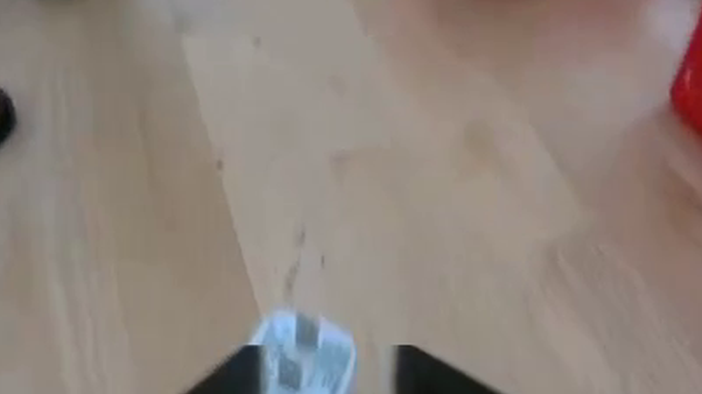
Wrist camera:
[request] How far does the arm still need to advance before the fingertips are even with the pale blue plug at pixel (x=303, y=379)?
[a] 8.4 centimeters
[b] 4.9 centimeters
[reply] [b]
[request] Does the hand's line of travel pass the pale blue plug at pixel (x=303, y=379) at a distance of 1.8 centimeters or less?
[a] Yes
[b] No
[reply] [b]
